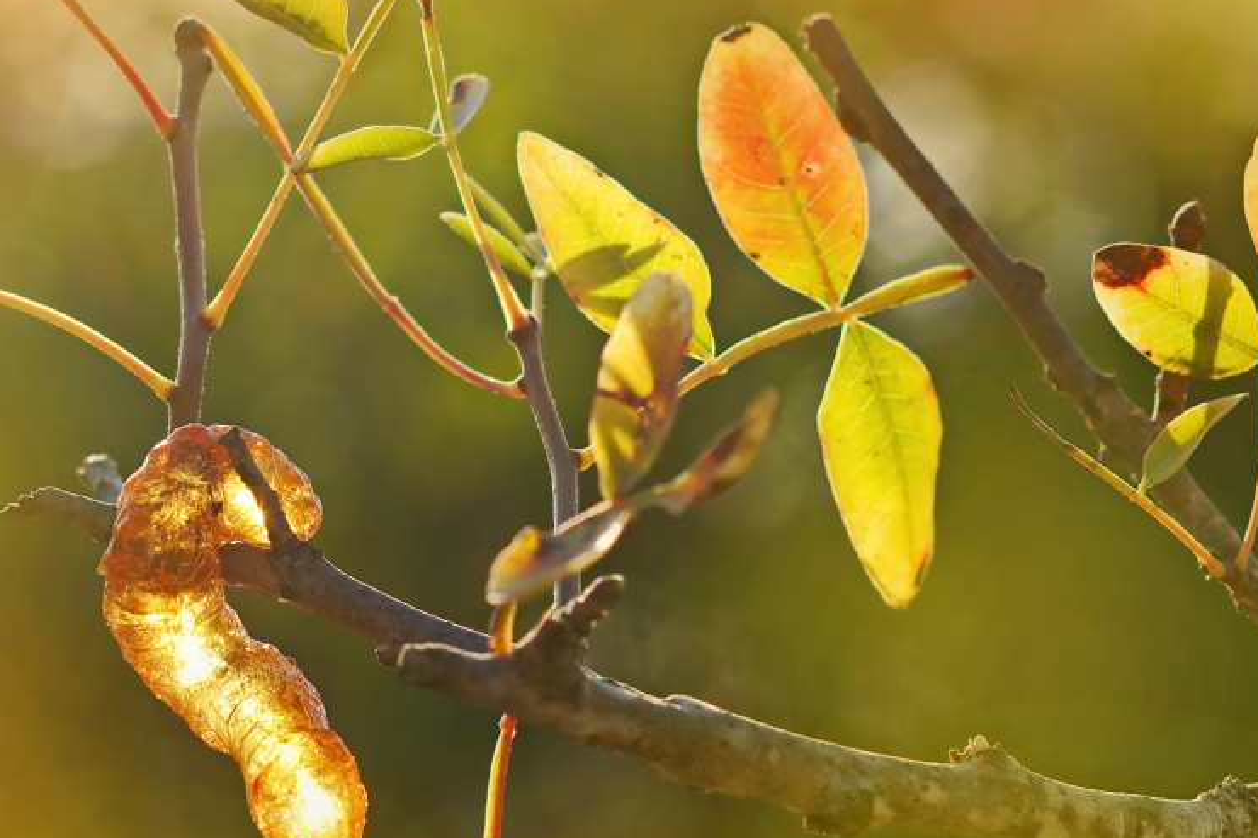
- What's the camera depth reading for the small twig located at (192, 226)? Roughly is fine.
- 20 cm
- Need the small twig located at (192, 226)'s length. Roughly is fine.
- 4 cm
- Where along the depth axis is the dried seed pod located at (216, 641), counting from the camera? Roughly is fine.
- 19 cm
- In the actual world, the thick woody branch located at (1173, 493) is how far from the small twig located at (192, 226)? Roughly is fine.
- 12 cm
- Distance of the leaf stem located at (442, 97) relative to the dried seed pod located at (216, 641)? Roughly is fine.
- 6 cm
